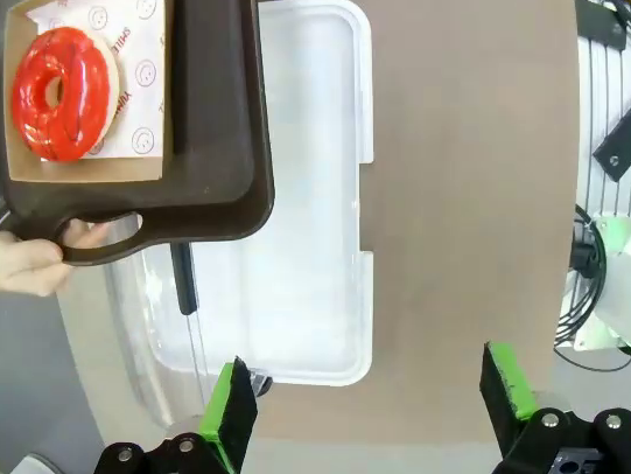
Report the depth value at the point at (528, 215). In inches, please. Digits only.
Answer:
17.8
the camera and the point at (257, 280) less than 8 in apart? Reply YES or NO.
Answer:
NO
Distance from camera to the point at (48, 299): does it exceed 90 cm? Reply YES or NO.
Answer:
YES
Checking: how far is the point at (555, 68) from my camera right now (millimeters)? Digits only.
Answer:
401
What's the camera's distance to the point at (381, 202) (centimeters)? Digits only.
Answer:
47.2
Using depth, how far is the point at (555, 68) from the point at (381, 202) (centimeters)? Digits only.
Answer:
26.1
